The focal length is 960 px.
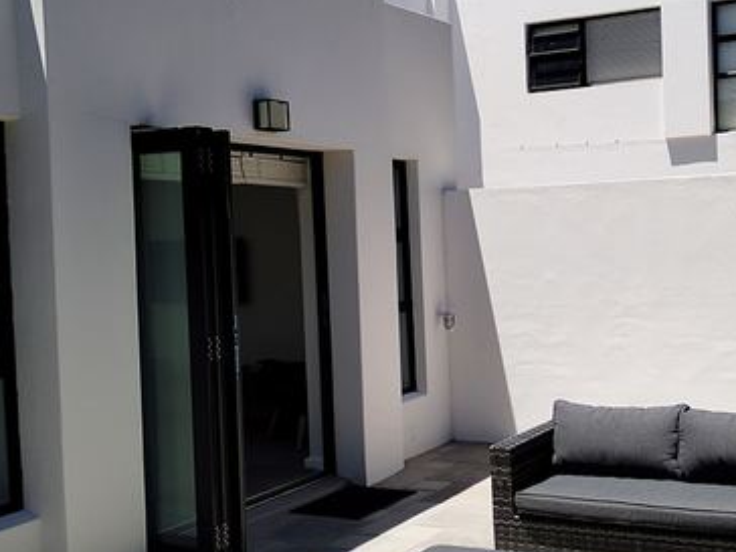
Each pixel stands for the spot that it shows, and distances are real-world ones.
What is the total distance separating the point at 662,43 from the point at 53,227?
306 inches

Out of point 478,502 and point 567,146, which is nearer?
point 478,502

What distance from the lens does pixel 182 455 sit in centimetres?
564

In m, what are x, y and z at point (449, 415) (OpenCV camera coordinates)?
(0.76, 1.28, 8.84)

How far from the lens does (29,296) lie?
5.22 meters

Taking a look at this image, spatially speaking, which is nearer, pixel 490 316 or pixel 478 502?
pixel 478 502

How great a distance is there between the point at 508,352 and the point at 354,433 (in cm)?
181

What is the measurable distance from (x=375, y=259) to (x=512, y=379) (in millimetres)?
1863

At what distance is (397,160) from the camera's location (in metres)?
8.46

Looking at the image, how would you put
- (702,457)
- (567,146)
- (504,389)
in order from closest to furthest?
(702,457)
(504,389)
(567,146)

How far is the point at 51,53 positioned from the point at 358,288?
9.80 feet

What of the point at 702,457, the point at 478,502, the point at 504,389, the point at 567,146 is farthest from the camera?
the point at 567,146

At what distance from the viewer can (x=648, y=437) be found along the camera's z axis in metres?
5.33

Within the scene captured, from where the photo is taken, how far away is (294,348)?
37.7ft

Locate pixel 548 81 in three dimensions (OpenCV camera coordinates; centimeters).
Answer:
(219, -235, 1142)

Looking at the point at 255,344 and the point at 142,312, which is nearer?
the point at 142,312

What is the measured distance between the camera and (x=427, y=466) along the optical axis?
7.92 metres

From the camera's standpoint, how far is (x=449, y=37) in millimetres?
8958

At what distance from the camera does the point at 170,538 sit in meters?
5.61

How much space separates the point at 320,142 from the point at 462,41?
5504 mm

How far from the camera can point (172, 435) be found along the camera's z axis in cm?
570

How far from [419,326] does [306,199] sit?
1.71 meters

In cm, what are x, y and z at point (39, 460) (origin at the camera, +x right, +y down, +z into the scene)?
(-168, 95, 523)
